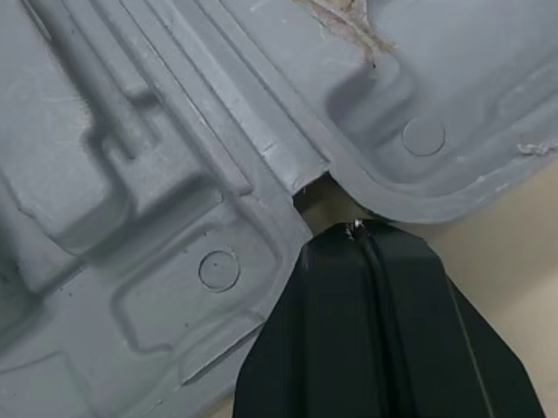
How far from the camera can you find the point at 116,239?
0.111 m

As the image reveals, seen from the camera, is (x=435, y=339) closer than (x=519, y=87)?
Yes

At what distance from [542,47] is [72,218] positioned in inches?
3.61

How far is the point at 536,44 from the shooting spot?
0.355ft

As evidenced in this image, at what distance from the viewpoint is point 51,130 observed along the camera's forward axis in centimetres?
11.7

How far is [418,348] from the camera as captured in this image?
6.3cm

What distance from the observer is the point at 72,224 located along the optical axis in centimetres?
10.9

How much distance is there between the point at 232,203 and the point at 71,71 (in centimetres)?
4.6

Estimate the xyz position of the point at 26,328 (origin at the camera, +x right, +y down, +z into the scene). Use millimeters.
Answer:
(-47, 22, 113)

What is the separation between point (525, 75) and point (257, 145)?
5.1 centimetres

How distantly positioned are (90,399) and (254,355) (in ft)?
0.161

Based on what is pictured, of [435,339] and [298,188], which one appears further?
[298,188]

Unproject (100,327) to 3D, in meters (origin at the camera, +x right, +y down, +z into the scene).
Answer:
(-0.032, 0.021, 0.110)

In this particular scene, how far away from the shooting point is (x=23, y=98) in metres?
0.120

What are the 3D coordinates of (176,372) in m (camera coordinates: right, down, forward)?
(-0.016, 0.026, 0.096)

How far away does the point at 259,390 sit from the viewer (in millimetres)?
66

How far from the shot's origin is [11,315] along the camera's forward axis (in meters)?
0.112

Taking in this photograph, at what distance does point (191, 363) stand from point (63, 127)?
0.175 feet

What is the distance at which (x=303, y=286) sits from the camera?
0.076m

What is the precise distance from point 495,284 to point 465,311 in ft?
0.115

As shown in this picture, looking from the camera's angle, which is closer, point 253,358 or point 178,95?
point 253,358
